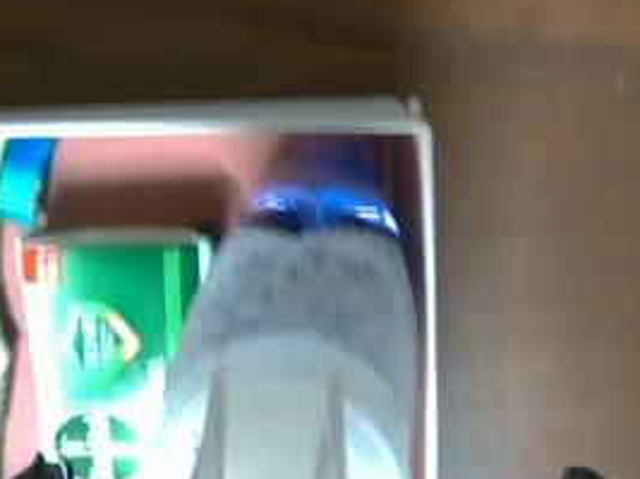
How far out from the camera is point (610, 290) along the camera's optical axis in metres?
0.242

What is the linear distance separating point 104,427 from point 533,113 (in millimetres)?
155

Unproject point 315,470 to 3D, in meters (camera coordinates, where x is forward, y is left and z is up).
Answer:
(0.097, 0.001, -0.029)

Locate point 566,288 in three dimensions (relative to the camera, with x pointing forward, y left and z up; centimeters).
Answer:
(24.2, -7.6, -1.5)

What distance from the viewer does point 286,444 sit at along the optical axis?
10.0 centimetres

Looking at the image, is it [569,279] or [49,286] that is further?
[569,279]

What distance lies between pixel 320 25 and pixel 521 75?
0.061 meters

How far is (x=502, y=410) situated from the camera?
0.252 m

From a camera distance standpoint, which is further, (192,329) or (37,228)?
(37,228)

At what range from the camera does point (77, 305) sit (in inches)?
8.48

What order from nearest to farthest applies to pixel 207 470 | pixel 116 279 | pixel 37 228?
pixel 207 470 < pixel 116 279 < pixel 37 228

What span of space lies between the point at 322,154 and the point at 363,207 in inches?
0.66

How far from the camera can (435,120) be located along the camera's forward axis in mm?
232

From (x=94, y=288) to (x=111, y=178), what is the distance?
0.128 ft

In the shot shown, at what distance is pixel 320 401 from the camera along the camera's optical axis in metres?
0.109

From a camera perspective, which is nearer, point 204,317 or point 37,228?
point 204,317

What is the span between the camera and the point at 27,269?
0.215 metres

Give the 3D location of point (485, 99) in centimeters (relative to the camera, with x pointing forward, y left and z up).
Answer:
(23.0, -4.9, 4.1)

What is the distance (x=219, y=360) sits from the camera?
0.383ft

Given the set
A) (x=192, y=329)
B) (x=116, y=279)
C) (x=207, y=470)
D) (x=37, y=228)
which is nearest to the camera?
(x=207, y=470)

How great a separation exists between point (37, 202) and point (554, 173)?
0.155 meters

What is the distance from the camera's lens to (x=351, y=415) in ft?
0.370

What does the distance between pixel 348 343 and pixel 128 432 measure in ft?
0.400
